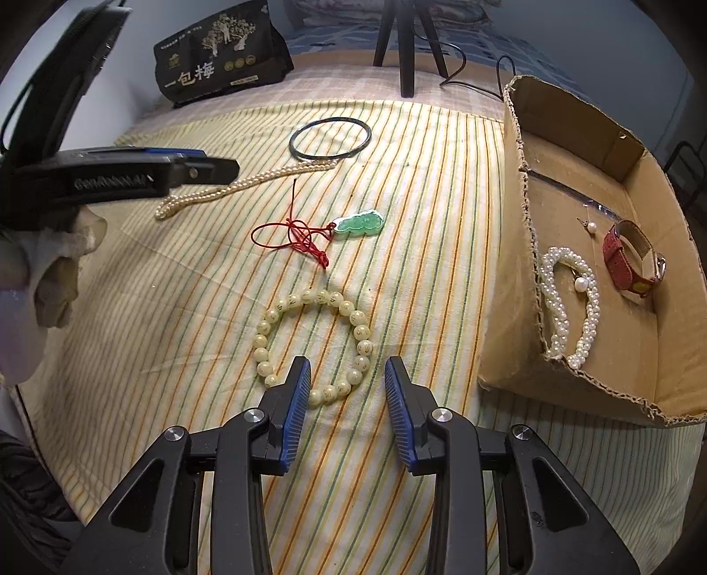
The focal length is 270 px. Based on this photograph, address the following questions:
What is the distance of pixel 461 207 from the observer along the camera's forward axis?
0.522 ft

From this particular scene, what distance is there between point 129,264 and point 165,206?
0.061 meters

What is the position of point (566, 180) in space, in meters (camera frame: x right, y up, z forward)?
(0.184, 0.095, 0.158)

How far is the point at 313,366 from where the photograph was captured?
129 mm

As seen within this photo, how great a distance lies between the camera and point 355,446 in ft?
0.362

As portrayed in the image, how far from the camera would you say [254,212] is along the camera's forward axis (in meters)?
0.176

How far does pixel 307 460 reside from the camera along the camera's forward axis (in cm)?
10.9

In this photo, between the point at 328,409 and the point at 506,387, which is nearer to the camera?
the point at 506,387

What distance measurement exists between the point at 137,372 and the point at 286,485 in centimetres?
12.1

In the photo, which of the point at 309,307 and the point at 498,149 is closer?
the point at 309,307

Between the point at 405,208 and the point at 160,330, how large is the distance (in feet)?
0.583

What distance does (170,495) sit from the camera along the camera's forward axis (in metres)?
0.041

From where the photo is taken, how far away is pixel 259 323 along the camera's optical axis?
139 millimetres

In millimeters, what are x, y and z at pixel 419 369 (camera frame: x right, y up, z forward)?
(34, -35, 122)

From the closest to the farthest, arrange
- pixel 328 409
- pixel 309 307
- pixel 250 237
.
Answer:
pixel 328 409 < pixel 309 307 < pixel 250 237

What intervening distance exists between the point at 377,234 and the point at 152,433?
0.609ft

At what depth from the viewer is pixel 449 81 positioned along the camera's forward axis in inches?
10.36

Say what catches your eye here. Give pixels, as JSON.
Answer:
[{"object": "bead bracelet", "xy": [315, 345]}]
